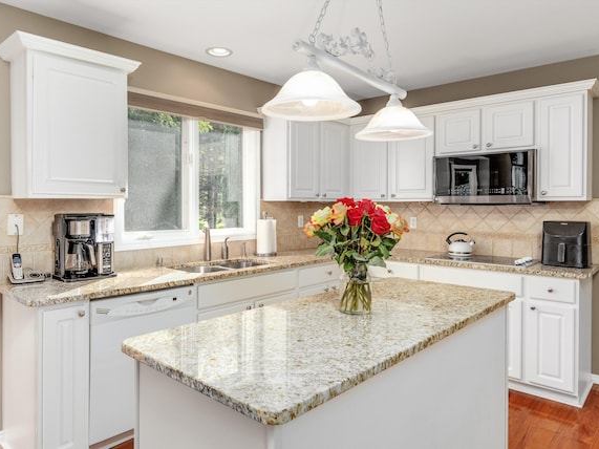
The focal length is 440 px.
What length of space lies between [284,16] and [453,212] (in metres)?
2.43

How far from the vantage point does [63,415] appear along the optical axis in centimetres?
217

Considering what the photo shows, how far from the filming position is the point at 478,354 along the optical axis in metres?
1.89

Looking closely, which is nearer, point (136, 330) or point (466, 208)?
point (136, 330)

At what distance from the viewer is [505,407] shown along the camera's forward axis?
6.98 feet

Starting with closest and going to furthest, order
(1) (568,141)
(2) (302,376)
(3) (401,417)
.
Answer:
(2) (302,376), (3) (401,417), (1) (568,141)

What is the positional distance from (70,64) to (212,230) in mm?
1674

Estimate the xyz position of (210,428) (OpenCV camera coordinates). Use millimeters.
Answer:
(-230, 526, 1121)

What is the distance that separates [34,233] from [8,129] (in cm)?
61

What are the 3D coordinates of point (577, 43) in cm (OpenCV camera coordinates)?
(197, -128, 314)

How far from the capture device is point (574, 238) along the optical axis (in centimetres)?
322

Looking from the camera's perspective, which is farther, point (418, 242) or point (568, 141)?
point (418, 242)

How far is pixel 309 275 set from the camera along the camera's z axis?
3635mm

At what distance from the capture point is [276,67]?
3.61 m

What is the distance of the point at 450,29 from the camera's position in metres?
2.86

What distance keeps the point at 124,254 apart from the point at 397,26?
2.36 metres

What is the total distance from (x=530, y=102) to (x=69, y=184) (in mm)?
3272

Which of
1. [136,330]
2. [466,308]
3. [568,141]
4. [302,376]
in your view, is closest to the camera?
[302,376]

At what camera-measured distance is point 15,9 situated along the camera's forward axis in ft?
8.19

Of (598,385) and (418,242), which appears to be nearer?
(598,385)

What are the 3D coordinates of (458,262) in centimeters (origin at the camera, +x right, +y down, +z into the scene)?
(126, 30, 347)

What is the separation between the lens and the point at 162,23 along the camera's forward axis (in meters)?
2.74

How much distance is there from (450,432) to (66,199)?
8.06 feet
